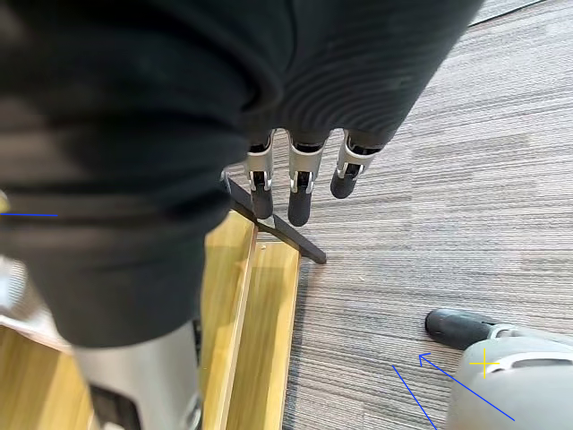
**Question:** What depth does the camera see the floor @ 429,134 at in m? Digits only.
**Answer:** 0.603

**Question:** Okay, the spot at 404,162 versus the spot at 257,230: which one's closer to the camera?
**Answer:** spot at 257,230

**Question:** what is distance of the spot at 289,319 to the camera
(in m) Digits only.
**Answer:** 0.528

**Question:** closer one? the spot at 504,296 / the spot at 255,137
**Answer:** spot at 255,137

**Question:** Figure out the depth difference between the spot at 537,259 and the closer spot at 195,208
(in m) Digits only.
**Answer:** 0.401

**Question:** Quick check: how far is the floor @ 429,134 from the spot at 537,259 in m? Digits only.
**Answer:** 0.319

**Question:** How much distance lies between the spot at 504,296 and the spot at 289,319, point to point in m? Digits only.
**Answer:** 0.378

